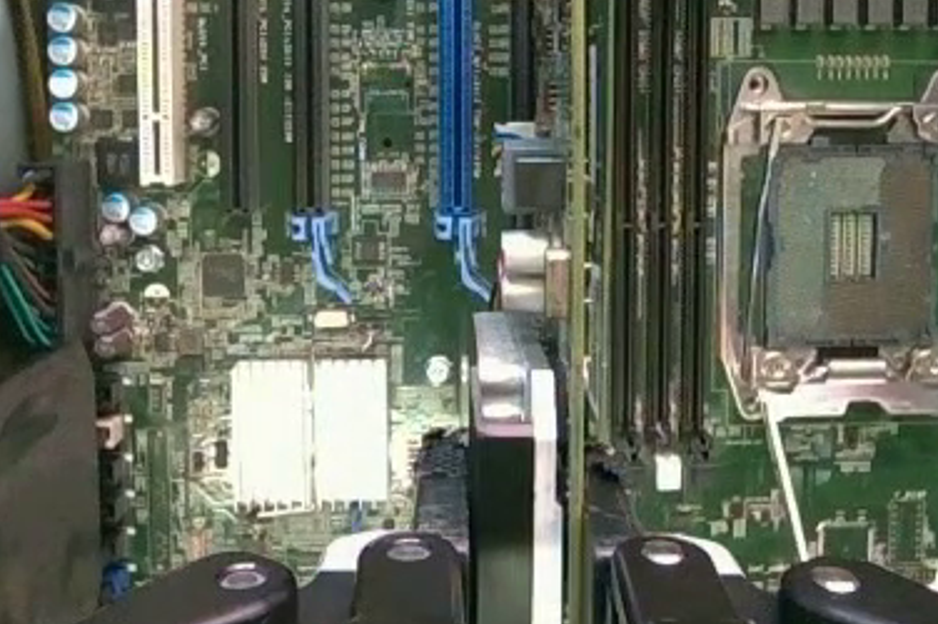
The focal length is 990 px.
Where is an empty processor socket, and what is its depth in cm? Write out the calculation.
Position in the image: (856, 228)
Edges: (853, 148), (853, 345)
Span in the image = 345 - 148 = 197 px
Actual span ≈ 5.8 cm
Distance from the camera = focal length * actual span / span in the image = 990 * 5.8 / 197 = 29.1 cm
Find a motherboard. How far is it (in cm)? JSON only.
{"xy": [348, 101], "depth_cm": 28.0}
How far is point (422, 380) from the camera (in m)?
0.28
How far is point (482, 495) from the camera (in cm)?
13.1
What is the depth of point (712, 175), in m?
0.28
